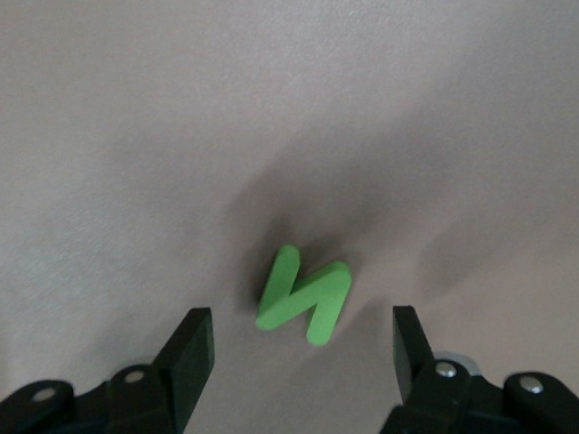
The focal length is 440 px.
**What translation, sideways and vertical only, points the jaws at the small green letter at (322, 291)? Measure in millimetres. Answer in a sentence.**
I'd say 8 mm right and 11 mm up.

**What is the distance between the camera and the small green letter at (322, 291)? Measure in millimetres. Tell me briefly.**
166 mm from the camera.

